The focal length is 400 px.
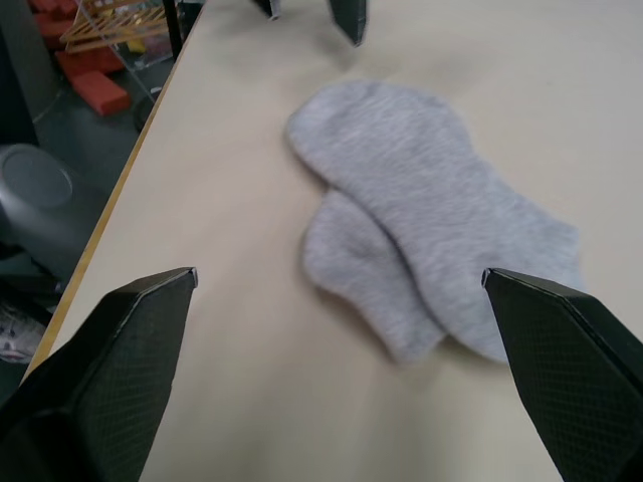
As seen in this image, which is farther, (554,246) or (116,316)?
(554,246)

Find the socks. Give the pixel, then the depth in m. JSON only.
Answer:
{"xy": [433, 241], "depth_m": 0.155}

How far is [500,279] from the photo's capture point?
0.308ft

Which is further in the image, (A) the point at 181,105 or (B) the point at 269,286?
(A) the point at 181,105

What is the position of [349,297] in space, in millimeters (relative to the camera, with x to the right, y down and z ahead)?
(10, 22, 142)

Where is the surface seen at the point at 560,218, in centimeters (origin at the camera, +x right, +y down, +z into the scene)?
(10.2, -0.8, 16.7)

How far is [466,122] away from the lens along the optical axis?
211 millimetres

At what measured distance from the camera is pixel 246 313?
0.137 metres

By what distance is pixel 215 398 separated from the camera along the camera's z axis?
118 mm

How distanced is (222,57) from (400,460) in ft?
0.822

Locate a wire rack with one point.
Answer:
(93,43)

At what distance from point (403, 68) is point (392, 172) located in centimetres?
10.8

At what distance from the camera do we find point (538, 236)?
15.7 cm

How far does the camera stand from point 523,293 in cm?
8.3

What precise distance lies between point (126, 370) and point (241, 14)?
309 millimetres

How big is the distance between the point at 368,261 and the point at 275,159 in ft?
0.241

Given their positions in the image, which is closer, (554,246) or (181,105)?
(554,246)

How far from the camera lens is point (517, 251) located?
0.151m

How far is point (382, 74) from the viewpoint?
24.6 cm
